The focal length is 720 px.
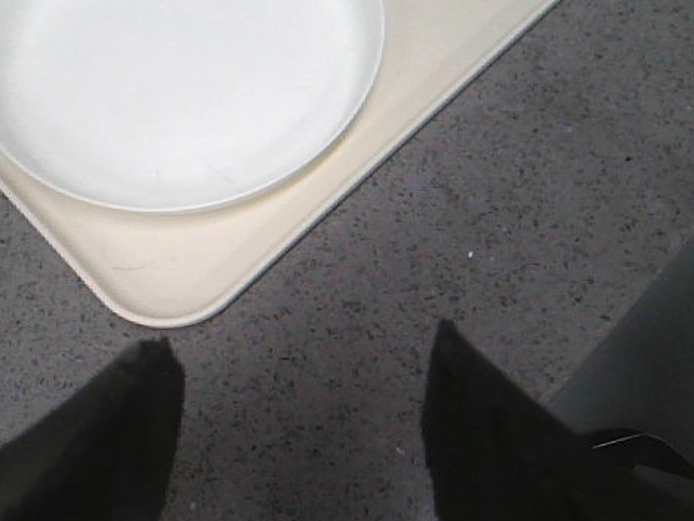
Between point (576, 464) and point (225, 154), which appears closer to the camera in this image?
point (576, 464)

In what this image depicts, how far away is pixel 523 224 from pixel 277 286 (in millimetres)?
103

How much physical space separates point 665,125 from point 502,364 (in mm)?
130

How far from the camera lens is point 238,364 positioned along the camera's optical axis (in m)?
0.278

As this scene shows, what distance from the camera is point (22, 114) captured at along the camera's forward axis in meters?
0.313

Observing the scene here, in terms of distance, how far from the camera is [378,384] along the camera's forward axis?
0.276 m

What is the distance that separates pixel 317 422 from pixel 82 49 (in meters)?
0.204

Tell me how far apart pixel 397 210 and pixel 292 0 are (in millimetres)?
120

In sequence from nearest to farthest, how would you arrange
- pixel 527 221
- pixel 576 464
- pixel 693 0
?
pixel 576 464
pixel 527 221
pixel 693 0

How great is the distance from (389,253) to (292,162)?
5.7 cm

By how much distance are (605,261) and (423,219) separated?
0.238 ft

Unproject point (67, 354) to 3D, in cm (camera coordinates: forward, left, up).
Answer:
(28.0, 10.9, -3.7)

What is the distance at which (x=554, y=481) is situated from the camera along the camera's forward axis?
8.1 cm

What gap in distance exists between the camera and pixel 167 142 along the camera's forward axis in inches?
12.27

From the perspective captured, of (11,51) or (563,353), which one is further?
(11,51)

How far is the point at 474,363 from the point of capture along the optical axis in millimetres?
107

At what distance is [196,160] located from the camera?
1.012 ft

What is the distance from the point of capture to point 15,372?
277mm

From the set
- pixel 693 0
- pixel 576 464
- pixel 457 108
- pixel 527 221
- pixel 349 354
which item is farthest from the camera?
pixel 693 0

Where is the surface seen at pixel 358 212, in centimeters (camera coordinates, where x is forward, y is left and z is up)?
(30.3, -0.5, 2.0)

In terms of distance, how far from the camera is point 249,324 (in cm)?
28.4

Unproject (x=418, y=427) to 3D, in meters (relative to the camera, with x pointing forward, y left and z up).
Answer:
(0.268, -0.025, -0.060)

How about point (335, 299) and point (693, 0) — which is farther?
point (693, 0)
